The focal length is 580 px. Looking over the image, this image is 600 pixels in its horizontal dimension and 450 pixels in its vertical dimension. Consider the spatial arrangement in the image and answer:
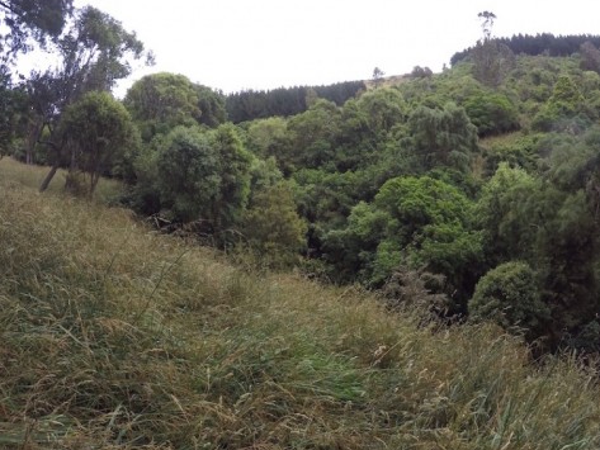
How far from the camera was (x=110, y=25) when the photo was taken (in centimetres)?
2082

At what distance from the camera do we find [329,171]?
3407 cm

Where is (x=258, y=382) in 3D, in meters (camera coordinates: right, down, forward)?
(-0.18, 0.67, 2.45)

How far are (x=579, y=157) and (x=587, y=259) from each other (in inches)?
102

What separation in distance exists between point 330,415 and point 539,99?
180ft

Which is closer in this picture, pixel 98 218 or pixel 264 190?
pixel 98 218

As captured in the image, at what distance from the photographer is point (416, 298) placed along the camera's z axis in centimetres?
538

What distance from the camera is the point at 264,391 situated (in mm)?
2327

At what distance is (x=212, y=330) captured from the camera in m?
2.93

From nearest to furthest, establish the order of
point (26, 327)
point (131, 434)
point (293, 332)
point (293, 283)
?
point (131, 434), point (26, 327), point (293, 332), point (293, 283)

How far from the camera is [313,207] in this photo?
29.8 metres

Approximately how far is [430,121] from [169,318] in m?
28.9

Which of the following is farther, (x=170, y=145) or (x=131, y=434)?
(x=170, y=145)

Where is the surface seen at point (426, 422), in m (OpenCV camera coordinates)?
(0.55, 0.85, 2.47)

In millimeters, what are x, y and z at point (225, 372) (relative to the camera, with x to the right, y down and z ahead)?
(-312, 614, 2408)

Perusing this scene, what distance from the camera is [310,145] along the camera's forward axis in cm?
3643

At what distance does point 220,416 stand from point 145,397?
12.0 inches

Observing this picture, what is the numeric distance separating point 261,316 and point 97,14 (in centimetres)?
1982

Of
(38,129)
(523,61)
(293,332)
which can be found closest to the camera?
(293,332)

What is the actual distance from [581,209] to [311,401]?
43.6 ft

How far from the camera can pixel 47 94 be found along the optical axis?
826 inches

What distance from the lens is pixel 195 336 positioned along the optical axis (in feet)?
8.93
